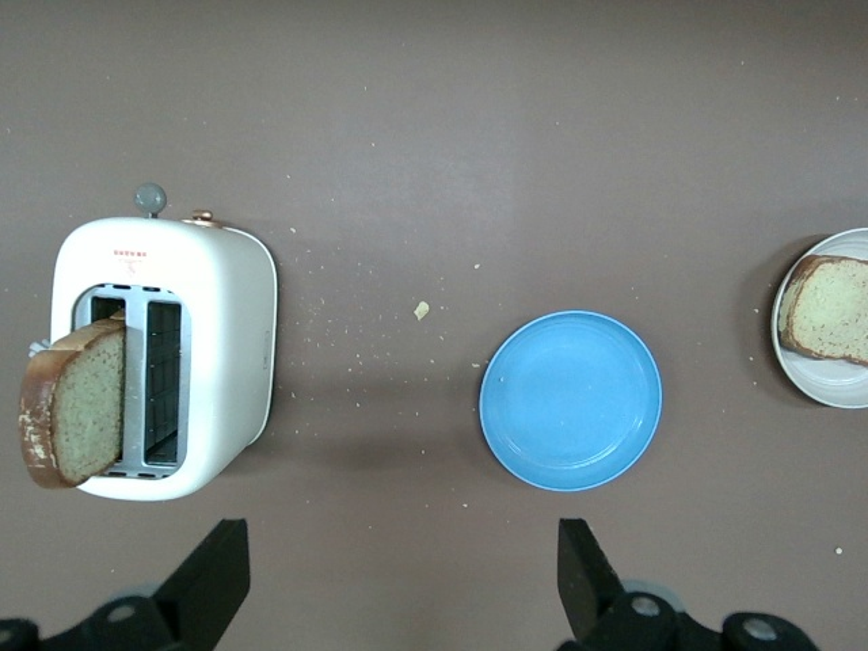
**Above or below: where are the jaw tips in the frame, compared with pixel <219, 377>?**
below

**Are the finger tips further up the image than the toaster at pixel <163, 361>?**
no

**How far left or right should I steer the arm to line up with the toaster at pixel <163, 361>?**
left by 219 mm

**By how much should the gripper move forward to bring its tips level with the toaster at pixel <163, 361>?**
roughly 273 mm

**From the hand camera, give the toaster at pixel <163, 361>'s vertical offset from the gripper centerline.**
up by 13 mm

